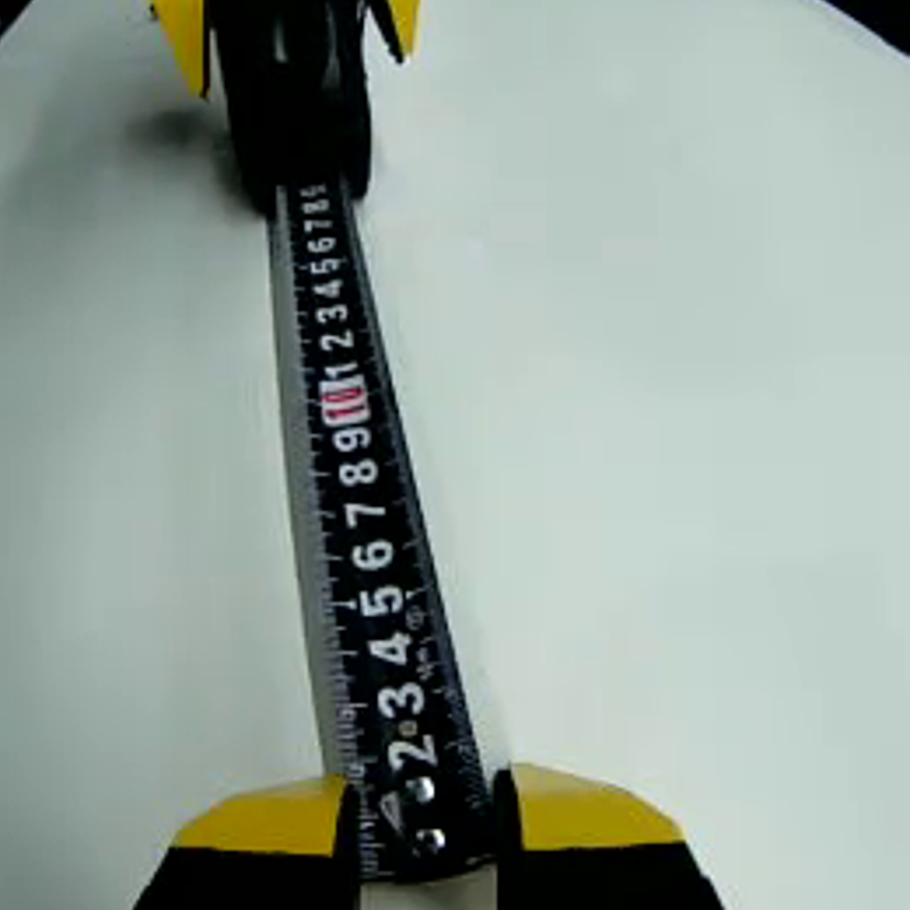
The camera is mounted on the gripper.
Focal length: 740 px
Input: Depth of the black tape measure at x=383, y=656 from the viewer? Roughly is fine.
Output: roughly 13 centimeters
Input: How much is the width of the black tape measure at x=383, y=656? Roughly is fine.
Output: roughly 3 centimeters
